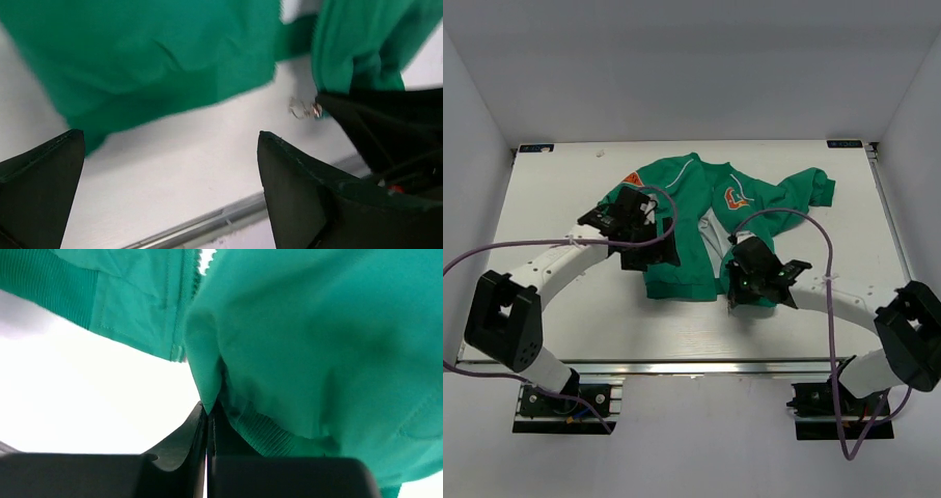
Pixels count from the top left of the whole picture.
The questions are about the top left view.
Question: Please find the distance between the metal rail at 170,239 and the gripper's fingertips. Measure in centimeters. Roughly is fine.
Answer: 23 centimeters

